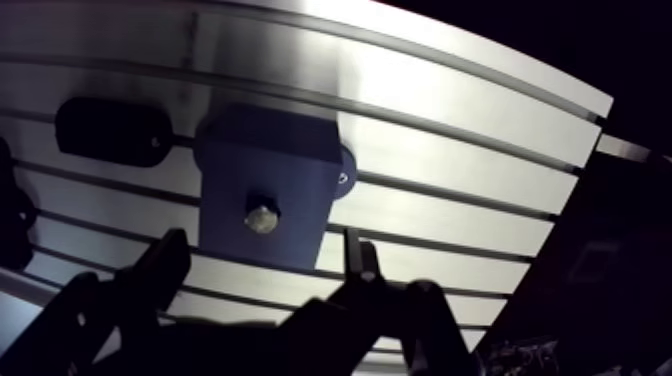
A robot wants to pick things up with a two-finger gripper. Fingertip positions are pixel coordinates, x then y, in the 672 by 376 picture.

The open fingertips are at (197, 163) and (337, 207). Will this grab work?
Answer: Yes

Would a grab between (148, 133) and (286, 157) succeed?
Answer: No

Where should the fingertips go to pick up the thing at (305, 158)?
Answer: [[196, 178], [339, 205]]

